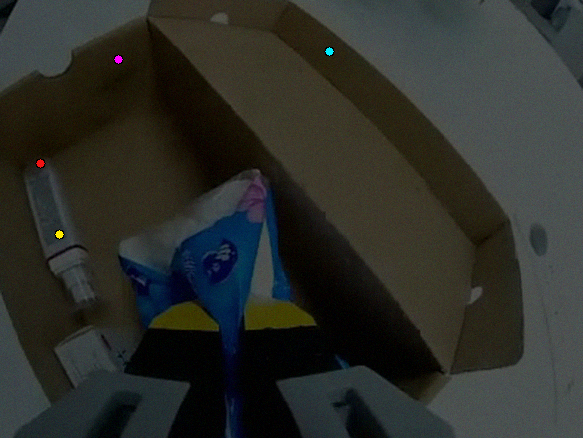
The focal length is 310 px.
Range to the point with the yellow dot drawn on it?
16.5 centimetres
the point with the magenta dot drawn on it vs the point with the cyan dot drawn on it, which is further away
the point with the cyan dot drawn on it
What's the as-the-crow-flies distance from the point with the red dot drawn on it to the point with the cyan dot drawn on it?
26.6 centimetres
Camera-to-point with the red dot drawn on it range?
17.6 centimetres
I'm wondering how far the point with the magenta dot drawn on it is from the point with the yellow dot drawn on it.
13.4 centimetres
